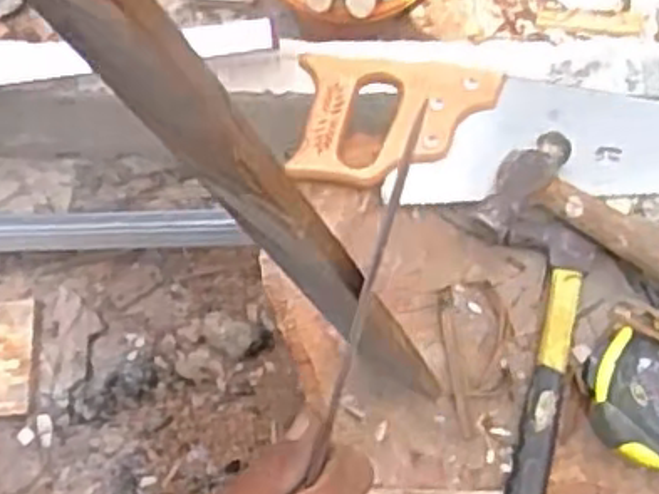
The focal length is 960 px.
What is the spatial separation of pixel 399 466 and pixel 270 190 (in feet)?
1.214

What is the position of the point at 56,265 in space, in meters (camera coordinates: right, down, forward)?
(-0.385, 0.026, 1.383)

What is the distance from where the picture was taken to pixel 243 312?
52.86 inches

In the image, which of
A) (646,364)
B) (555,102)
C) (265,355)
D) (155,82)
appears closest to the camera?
(155,82)

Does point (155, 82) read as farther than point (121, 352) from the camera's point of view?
No

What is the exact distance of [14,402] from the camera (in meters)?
1.280

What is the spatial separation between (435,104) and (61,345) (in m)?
0.764

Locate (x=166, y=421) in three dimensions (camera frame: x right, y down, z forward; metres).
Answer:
(-0.217, 0.234, 1.303)

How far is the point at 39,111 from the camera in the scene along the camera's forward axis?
1.249 metres

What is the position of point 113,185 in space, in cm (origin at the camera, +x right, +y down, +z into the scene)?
(-31.3, -9.0, 141.8)

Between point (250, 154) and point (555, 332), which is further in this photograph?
point (555, 332)

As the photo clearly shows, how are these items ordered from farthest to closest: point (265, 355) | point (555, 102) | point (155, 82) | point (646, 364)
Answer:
point (265, 355), point (555, 102), point (646, 364), point (155, 82)

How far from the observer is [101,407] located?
1.311 meters

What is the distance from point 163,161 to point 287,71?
285mm

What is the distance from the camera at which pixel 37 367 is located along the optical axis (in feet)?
4.341

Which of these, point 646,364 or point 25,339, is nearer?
point 646,364

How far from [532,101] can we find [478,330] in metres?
0.188

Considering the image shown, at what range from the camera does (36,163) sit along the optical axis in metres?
1.400

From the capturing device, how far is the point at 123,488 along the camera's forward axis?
1.273 m

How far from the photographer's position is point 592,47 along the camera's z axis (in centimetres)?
116.2

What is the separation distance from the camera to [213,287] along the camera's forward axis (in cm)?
136.5

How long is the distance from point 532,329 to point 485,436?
0.295 feet

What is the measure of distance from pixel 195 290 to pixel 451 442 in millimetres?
735
